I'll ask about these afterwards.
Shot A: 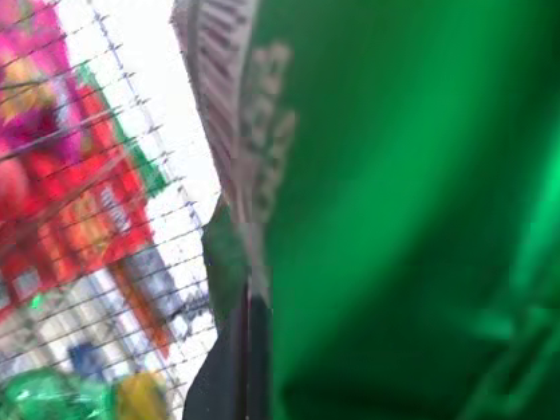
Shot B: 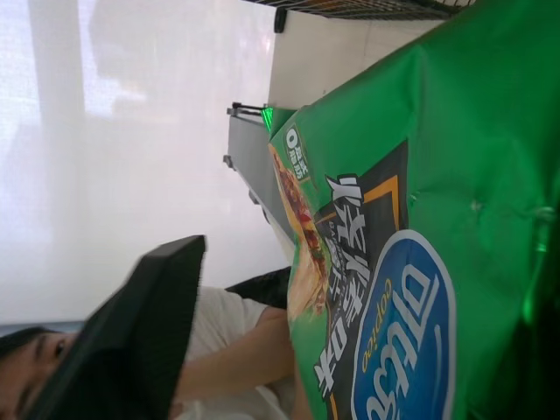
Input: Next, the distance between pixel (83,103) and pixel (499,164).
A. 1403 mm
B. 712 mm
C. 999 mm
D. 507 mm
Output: C. 999 mm
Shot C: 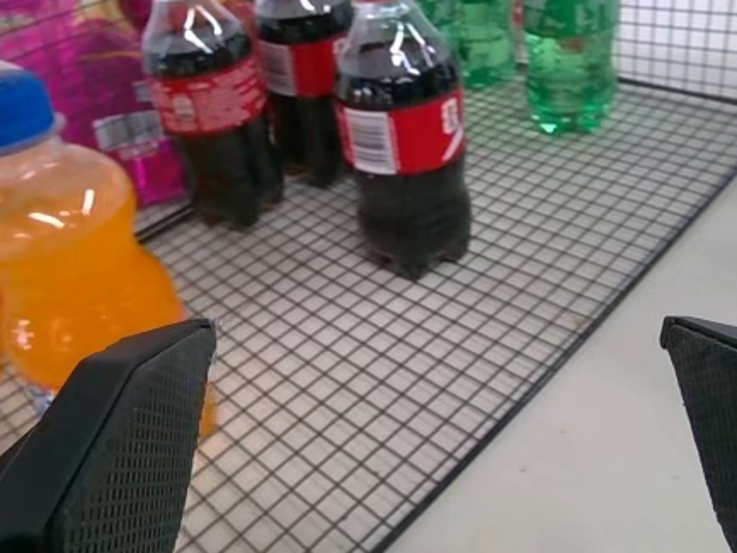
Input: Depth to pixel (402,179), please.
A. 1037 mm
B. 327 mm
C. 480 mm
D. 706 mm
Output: B. 327 mm
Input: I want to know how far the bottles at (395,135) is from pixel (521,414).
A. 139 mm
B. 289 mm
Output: A. 139 mm
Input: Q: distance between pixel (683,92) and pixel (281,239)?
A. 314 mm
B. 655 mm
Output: A. 314 mm
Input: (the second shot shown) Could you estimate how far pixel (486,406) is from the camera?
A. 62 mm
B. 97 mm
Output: A. 62 mm
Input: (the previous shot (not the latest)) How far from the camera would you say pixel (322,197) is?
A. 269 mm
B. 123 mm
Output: B. 123 mm
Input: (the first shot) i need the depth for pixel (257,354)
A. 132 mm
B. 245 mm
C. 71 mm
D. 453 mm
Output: C. 71 mm
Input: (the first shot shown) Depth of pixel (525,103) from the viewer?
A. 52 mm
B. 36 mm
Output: A. 52 mm
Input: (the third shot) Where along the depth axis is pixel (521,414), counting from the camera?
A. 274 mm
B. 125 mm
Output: A. 274 mm
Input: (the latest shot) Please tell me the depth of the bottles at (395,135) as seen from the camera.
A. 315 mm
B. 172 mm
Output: A. 315 mm
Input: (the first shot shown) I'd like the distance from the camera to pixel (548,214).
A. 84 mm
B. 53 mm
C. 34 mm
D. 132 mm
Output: B. 53 mm
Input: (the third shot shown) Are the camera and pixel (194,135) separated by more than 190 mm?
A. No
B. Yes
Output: B. Yes
